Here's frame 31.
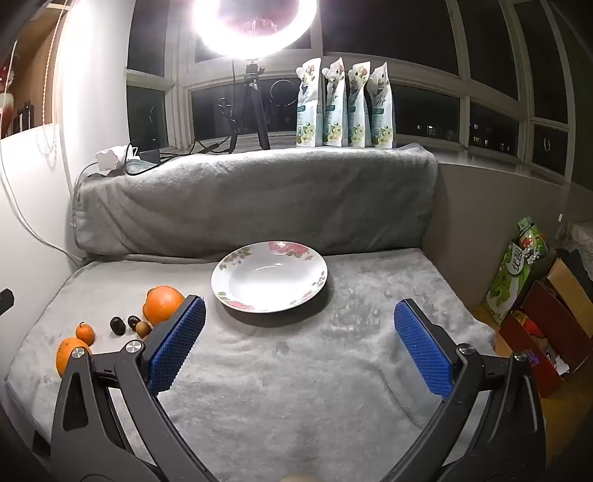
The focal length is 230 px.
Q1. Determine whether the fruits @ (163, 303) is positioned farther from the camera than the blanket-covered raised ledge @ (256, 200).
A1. No.

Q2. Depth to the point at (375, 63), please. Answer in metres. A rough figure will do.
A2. 0.86 meters.

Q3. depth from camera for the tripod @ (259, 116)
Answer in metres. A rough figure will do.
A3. 0.41 meters.

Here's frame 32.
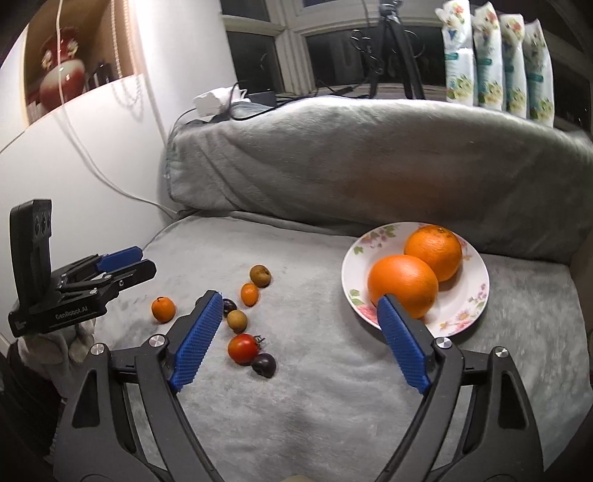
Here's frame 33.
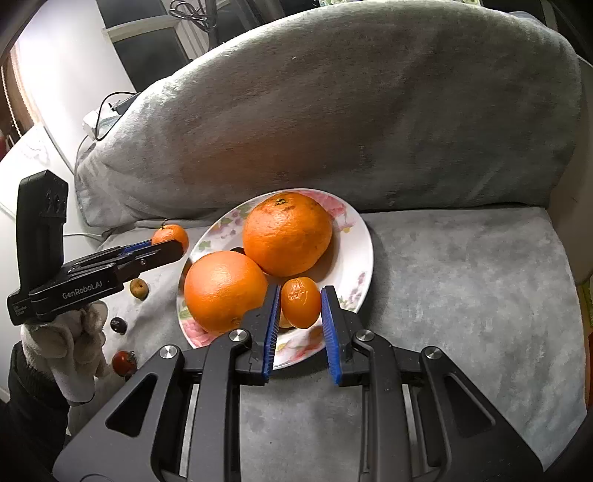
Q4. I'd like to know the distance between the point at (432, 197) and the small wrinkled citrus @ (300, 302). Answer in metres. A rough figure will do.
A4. 0.16 meters.

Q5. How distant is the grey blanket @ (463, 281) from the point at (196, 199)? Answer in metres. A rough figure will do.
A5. 0.29 meters.

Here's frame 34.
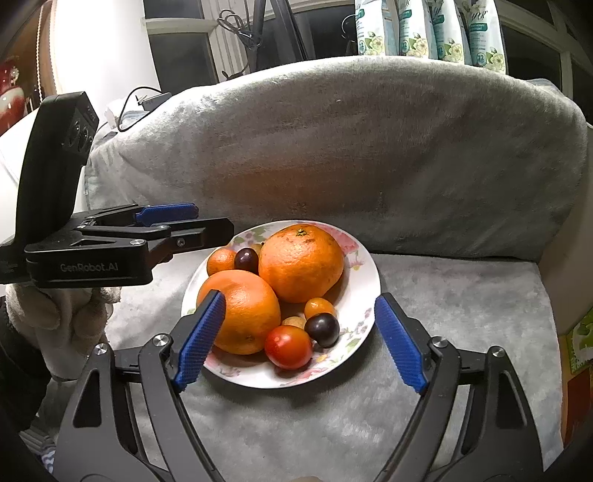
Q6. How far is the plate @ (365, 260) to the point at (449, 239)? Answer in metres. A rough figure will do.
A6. 0.09 meters.

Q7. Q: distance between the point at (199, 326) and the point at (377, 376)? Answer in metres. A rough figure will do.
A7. 0.13 meters.

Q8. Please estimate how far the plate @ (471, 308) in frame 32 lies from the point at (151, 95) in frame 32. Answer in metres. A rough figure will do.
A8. 0.68 meters.

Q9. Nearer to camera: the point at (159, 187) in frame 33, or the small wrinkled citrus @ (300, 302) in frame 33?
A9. The small wrinkled citrus @ (300, 302) in frame 33.

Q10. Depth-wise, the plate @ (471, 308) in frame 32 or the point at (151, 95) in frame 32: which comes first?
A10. The plate @ (471, 308) in frame 32.

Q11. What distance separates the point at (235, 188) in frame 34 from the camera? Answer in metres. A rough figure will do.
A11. 0.23 meters.

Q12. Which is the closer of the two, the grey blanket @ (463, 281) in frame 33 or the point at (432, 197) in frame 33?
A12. The grey blanket @ (463, 281) in frame 33.

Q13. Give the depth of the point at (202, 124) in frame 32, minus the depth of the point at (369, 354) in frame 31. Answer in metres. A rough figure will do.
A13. 0.22 meters.

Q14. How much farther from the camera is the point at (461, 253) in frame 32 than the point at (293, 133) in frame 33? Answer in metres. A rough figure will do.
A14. 0.04 meters.

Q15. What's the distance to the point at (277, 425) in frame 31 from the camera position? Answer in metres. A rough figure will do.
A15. 0.16 meters.

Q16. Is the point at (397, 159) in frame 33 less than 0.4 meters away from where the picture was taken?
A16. Yes.

